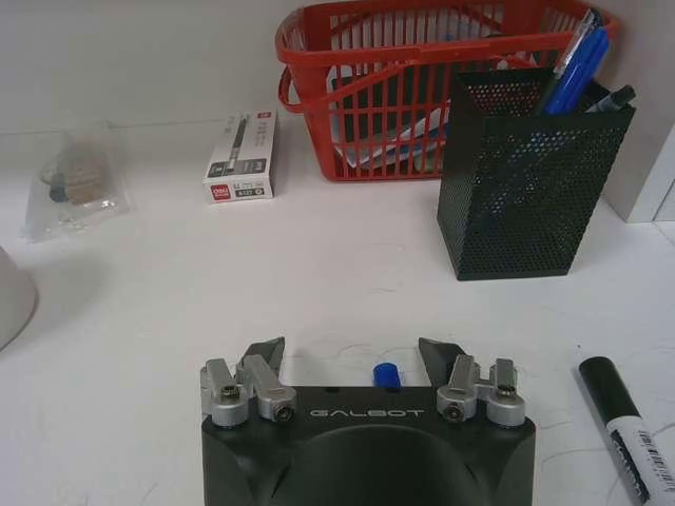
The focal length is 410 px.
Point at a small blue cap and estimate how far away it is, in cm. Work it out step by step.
Pixel: (384, 374)
Edge pixels: (373, 375), (400, 375)
Size in the image = 400 - 373 = 27 px
Real size ~ 1.3 cm
Distance from the camera = focal length * real size / size in the image = 410 * 1.3 / 27 = 19.7 cm
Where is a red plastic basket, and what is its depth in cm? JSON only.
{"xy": [370, 84], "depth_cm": 29.5}
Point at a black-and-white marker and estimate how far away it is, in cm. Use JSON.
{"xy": [628, 426], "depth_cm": 17.7}
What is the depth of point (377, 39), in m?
0.42
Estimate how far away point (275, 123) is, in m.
0.43
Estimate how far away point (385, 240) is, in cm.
30.6
